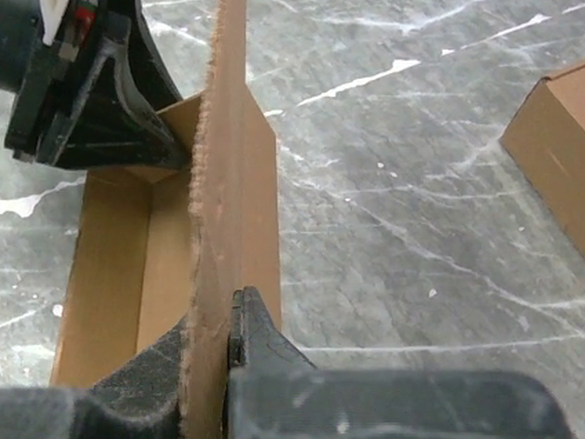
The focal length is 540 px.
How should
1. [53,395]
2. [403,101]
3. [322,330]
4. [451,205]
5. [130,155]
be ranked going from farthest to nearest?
[403,101]
[451,205]
[322,330]
[130,155]
[53,395]

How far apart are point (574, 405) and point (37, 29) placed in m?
0.329

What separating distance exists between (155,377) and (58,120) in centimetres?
20.7

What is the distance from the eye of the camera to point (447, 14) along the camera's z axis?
1.442ft

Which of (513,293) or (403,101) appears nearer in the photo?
(513,293)

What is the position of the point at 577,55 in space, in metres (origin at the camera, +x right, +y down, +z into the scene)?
(0.214, -0.123, 0.424)

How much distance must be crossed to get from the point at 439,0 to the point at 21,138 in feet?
1.122

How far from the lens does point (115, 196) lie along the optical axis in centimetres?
31.7

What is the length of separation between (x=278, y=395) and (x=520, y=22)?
0.472 metres

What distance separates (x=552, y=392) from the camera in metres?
0.309

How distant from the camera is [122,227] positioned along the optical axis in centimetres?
31.3

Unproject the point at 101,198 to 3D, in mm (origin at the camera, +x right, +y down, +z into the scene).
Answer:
(-111, -12, 308)

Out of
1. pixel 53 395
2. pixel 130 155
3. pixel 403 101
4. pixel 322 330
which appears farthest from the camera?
pixel 403 101

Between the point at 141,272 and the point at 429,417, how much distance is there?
298mm

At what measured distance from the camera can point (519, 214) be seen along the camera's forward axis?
360 millimetres

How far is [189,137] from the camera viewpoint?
31.4cm

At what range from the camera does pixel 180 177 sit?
33.9 cm

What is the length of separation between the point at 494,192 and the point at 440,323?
0.100m

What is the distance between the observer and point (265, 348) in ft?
0.316

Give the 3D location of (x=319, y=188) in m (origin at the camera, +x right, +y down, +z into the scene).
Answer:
(0.017, -0.020, 0.363)

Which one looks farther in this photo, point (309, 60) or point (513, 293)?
point (309, 60)

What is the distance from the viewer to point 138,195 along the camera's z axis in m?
0.334
